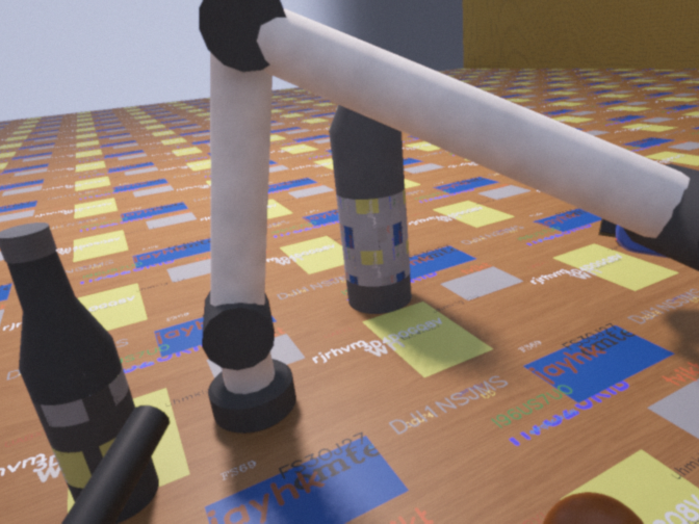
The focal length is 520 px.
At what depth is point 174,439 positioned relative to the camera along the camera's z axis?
1.619ft

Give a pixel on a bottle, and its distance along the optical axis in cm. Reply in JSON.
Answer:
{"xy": [69, 364], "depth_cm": 36.0}

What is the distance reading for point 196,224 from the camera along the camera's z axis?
44.24 inches

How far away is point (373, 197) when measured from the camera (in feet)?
2.008

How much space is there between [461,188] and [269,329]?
0.829 metres

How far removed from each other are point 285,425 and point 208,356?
10.3 centimetres

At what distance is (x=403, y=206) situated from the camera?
0.639 metres

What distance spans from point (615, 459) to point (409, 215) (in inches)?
27.02

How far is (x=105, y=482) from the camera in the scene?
263 mm

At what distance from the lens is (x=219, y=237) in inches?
17.14

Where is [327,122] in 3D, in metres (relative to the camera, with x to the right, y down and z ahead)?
(-0.103, -0.660, 2.448)

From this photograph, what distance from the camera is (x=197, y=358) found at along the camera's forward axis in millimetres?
622

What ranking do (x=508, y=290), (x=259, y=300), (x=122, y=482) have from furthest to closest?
(x=508, y=290) → (x=259, y=300) → (x=122, y=482)

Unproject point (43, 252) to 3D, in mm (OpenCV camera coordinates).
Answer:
(-196, -6, 346)

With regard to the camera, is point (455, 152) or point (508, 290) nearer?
point (455, 152)

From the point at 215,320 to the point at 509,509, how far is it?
0.902 ft

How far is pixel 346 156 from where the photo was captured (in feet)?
1.972

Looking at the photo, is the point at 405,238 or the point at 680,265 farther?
the point at 680,265
